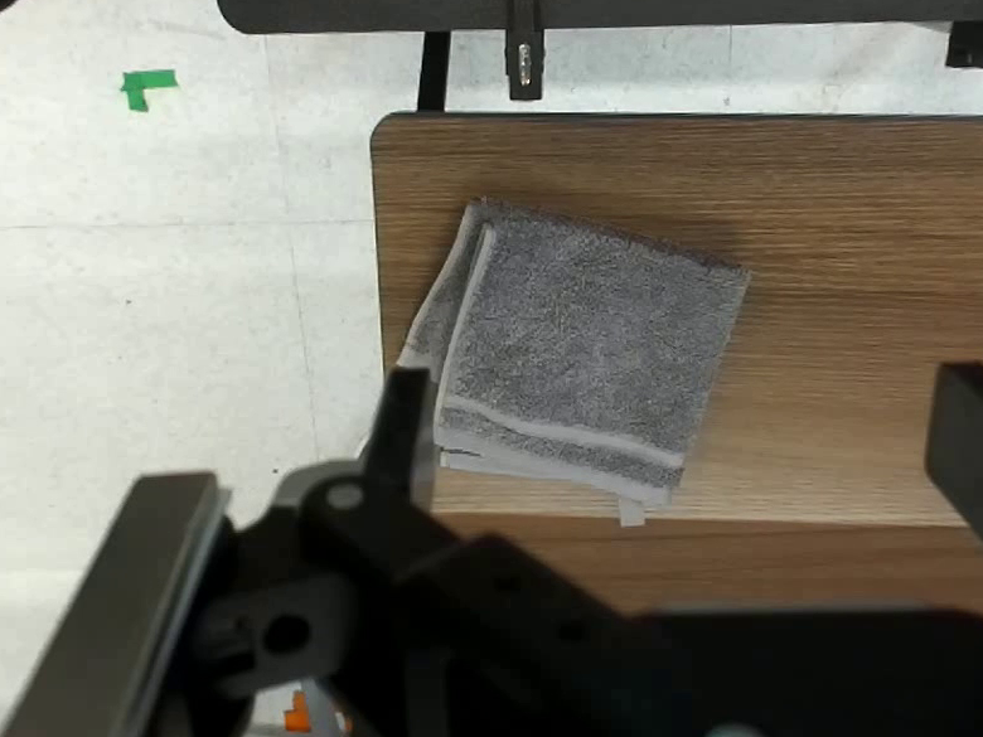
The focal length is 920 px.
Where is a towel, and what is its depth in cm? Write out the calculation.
Location: (572, 325)
Edge pixels: (419, 312), (706, 401)
Apparent size = sqrt((706 - 419)^2 + (401 - 312)^2) = 300 px
Actual size: about 18.4 cm
Distance = focal length * actual size / apparent size = 920 * 18.4 / 300 = 56.4 cm
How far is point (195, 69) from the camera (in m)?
1.256
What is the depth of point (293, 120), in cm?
128.3
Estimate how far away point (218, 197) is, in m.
1.330
